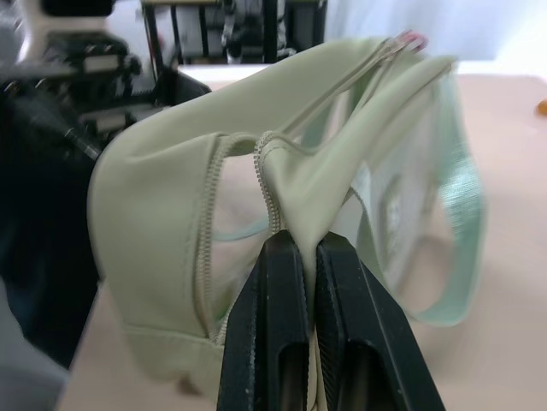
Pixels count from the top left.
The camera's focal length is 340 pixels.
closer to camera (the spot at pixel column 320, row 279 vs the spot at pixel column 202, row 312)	spot at pixel column 320, row 279
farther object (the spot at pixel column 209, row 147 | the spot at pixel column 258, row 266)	spot at pixel column 209, row 147
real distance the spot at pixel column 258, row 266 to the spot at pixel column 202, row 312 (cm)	3.8
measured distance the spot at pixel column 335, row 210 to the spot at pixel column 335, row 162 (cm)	2.2
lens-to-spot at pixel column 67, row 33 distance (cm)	18.9
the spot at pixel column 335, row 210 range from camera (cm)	9.3
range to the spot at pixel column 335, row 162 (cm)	10.8
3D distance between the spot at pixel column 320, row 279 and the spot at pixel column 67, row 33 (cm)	20.4
